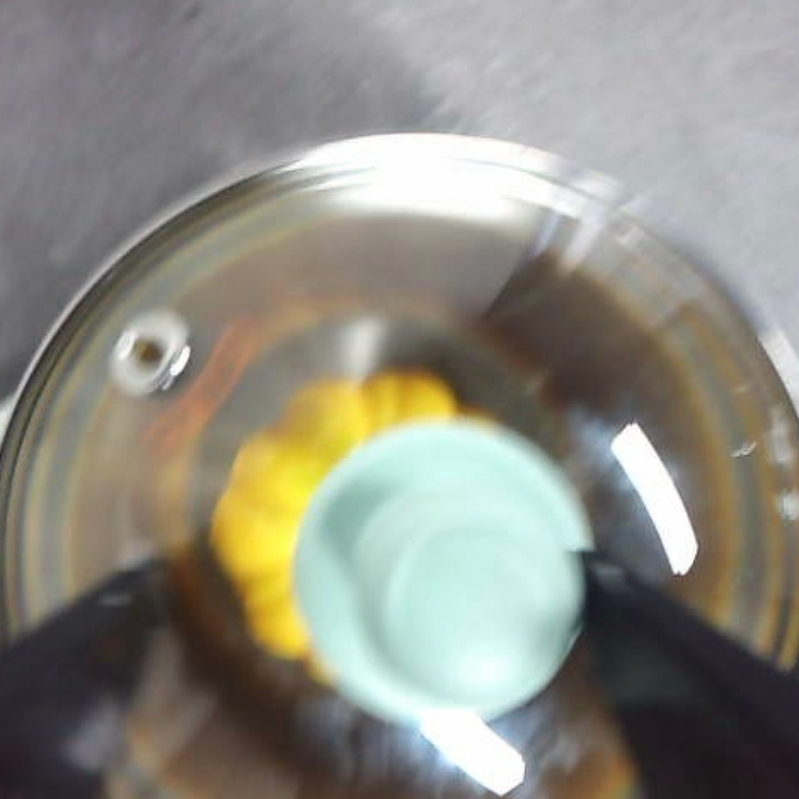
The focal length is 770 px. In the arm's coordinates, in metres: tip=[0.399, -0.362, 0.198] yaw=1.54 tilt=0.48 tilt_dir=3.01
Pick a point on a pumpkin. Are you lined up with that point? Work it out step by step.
Pumpkin: pixel (259, 501)
Where the gripper would land: (376, 576)
Gap right in the image ~ -0.023 m
Gap up in the image ~ 0.011 m
Image right, in the arm's axes = (cos(yaw), sin(yaw)) = (cos(1.54), sin(1.54)) = (0.031, 1.000)
Image up, in the arm's axes = (-sin(yaw), cos(yaw)) = (-1.000, 0.031)
Move = gap right * image right + gap up * image up = -0.023 * (0.031, 1.000) + 0.011 * (-1.000, 0.031) = (-0.012, -0.023) m
New position = tip + move = (0.399, -0.362) + (-0.012, -0.023) = (0.387, -0.385) m
Length of the move = sqrt((-0.012)**2 + (-0.023)**2) = 0.026 m
Lined up (within 0.02 m)? 0.026 >= 0.02, so no
